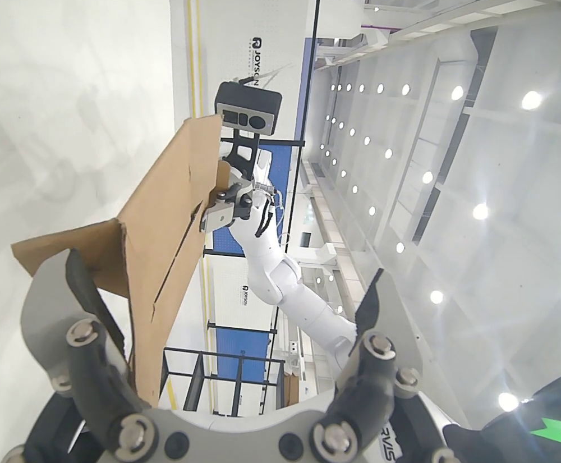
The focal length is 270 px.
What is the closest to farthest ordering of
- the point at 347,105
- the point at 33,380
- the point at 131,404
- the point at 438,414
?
the point at 131,404 → the point at 33,380 → the point at 438,414 → the point at 347,105

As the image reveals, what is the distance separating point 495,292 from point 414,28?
3943 millimetres

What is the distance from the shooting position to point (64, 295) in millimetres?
71

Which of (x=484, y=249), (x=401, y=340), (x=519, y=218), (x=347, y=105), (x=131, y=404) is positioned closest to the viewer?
(x=131, y=404)

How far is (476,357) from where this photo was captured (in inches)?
140.16

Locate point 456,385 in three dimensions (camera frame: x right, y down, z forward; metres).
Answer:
(2.414, 2.099, 3.752)

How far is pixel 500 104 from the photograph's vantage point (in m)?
3.60

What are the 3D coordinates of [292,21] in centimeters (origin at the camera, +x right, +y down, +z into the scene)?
(10.4, -182.8, 246.8)

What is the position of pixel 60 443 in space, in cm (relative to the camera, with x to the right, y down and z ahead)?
(-5.8, 5.7, 5.6)

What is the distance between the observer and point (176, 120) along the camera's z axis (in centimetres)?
233.6

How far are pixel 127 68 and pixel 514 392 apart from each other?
439.3 centimetres

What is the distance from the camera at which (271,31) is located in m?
2.49

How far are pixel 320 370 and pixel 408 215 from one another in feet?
10.51

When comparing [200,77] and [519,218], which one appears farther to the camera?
[519,218]

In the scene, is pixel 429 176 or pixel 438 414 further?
pixel 429 176

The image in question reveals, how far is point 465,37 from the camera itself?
13.353 feet

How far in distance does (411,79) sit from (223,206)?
598.9 centimetres

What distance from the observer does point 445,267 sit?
13.768ft

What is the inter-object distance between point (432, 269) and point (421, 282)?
412 mm

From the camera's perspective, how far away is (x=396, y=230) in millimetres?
5253

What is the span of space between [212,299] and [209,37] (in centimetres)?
308.8

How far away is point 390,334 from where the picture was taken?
92 millimetres

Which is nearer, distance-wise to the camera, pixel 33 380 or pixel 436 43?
pixel 33 380
